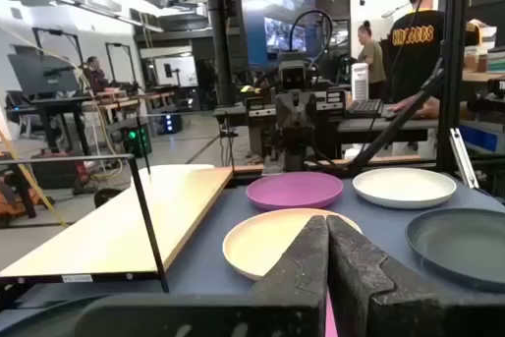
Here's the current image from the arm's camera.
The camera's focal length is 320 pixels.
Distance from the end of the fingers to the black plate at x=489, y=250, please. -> Roughly 16.4 inches
